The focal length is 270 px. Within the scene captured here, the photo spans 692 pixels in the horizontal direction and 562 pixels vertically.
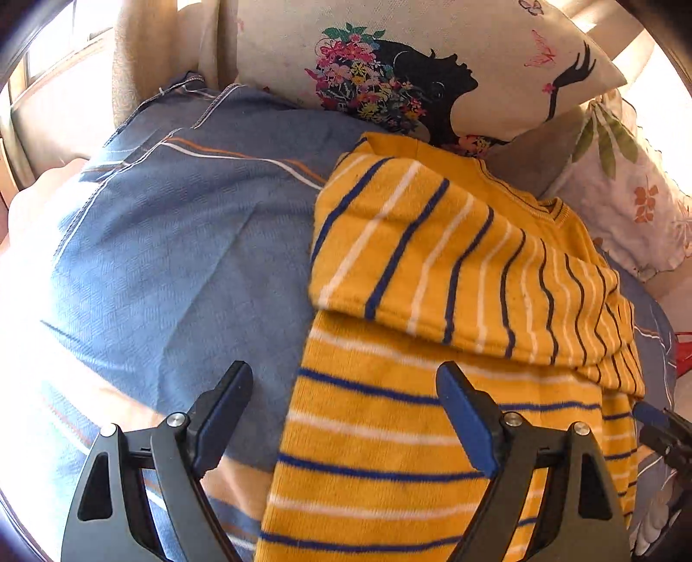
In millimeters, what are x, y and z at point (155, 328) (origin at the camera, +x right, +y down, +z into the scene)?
(-103, 21, 116)

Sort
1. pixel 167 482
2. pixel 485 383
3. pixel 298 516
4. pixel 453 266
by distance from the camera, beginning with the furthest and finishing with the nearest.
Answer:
pixel 453 266 > pixel 485 383 > pixel 298 516 > pixel 167 482

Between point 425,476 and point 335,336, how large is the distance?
0.282 feet

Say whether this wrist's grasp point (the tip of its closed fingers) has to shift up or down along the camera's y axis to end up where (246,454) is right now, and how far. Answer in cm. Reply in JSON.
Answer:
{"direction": "down", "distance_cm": 4.0}

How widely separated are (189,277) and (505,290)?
7.90 inches

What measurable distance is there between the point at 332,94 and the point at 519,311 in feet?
0.853

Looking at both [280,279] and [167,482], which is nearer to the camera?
[167,482]

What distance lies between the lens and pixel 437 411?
0.398ft

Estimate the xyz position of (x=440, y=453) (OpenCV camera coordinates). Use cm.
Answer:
(4.8, 8.3, 11.0)

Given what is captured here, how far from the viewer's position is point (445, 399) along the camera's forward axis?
0.333 ft

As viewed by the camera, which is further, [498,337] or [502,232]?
[502,232]

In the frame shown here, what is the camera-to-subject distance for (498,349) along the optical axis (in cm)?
13.3

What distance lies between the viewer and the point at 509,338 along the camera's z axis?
136 mm

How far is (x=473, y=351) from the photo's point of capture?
5.27 inches

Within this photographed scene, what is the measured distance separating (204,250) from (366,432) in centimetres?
13.6

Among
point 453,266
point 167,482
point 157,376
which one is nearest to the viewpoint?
point 167,482

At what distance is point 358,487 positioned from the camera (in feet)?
0.314

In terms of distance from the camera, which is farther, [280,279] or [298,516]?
[280,279]

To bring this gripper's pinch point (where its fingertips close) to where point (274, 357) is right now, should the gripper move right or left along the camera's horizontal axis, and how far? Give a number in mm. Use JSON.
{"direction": "left", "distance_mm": 34}

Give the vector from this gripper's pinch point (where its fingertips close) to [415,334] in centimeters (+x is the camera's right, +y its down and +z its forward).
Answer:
(3.6, -1.2, 0.0)

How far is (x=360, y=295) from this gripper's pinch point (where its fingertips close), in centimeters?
3.3

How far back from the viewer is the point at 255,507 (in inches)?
3.33

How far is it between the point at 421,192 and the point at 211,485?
0.192 meters

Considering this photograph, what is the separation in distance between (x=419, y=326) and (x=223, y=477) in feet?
0.398

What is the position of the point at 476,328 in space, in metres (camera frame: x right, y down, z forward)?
(0.074, 0.022, 0.135)

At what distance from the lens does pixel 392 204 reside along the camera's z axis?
0.484ft

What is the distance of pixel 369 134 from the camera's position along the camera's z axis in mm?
214
